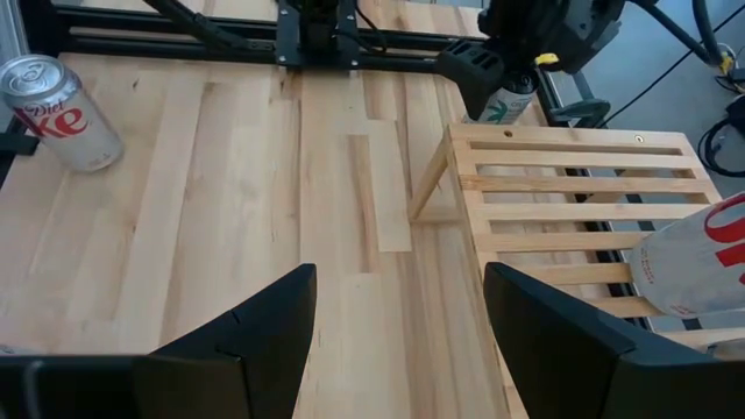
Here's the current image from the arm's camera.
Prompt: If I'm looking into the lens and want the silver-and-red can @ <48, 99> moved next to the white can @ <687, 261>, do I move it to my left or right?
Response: left

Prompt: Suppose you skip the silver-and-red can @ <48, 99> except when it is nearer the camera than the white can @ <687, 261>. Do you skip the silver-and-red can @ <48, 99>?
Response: yes

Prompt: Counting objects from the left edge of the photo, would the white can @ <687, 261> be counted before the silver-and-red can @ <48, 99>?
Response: no

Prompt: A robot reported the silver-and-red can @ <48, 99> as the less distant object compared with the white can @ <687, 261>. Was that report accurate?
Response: no

